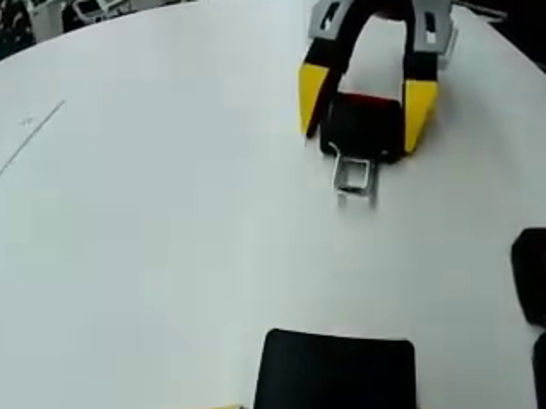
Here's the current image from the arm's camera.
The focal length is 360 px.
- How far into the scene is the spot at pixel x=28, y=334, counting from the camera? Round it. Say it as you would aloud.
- fifteen centimetres
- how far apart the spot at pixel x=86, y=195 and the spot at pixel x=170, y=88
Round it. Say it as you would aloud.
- fifteen centimetres
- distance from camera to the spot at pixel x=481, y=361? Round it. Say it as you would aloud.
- twelve centimetres
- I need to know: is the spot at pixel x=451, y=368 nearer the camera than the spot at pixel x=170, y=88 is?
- yes
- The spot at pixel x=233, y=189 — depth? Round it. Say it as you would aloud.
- twenty-one centimetres
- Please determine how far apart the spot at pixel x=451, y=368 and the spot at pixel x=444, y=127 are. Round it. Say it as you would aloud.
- eighteen centimetres
